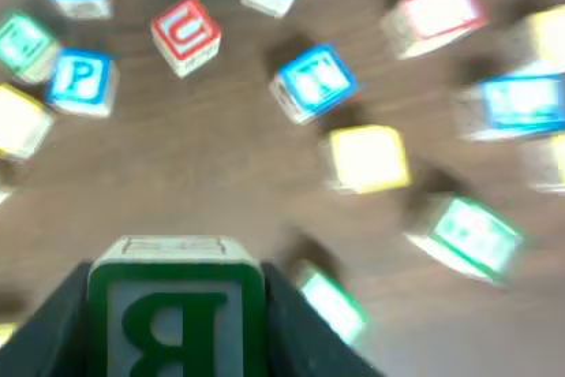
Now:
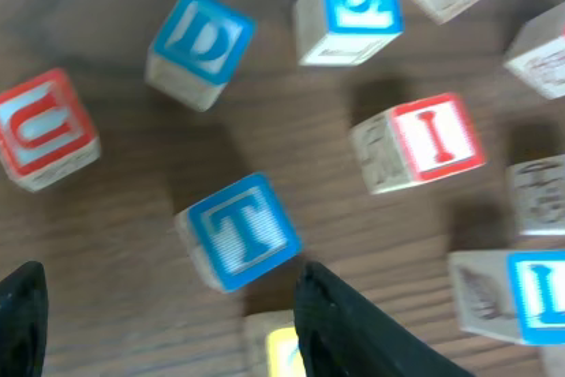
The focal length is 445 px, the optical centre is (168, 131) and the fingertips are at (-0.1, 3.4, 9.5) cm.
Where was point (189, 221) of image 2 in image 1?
[280, 79]
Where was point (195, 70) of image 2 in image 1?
out of view
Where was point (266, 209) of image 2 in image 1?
[334, 64]
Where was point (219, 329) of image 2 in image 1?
[304, 152]
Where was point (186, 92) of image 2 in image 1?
[270, 3]
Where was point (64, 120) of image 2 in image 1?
[201, 25]
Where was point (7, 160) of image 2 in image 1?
[169, 53]
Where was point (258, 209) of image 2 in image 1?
[328, 65]
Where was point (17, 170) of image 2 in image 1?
[177, 57]
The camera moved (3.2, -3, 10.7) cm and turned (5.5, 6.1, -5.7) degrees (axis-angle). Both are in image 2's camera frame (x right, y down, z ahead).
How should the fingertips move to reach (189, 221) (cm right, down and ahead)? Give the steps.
Match in image 1: (280, 79)
Lens distortion: small
Corrected for the turn = (280, 79) rotated by (-5.5, -6.1, 5.7) degrees = (233, 131)
Parallax in y = 131 − 221 = -90 px
Pixels from centre = 131 − 131 = 0 px
Depth = (focal length × move down − pixels from centre × move ahead) ÷ parallax = (445 × (-3) − 0 × 10.7) ÷ (-90) = (-1335 − 0) ÷ (-90) = -1335 ÷ (-90) = 14.8 cm
Right of the camera = (x − centre x) × depth ÷ focal length = (189 − 168) × 14.8 ÷ 445 = 0.7 cm
Down from the camera = (y − centre y) × depth ÷ focal length = (221 − 131) × 14.8 ÷ 445 = 3.0 cm
Offset = (right, down, depth) − fingertips = (0.7, 3.0, 14.8) − (-0.1, 3.4, 9.5) = (0.8, -0.4, 5.3) cm
If I closed now, would that point be between the fingertips? no
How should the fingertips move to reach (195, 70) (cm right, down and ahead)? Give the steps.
Match in image 1: out of view, so can't triangulate
Depth ≈ 15.8 cm
Right of the camera = (x − centre x) × depth ÷ focal length = (195 − 168) × 15.8 ÷ 445 = 1.0 cm
Down from the camera = (y − centre y) × depth ÷ focal length = (70 − 131) × 15.8 ÷ 445 = -2.2 cm
Offset = (right, down, depth) − fingertips = (1.0, -2.2, 15.8) − (-0.1, 3.4, 9.5) = (1.1, -5.6, 6.3) cm
If I closed now, would that point be between the fingertips? no
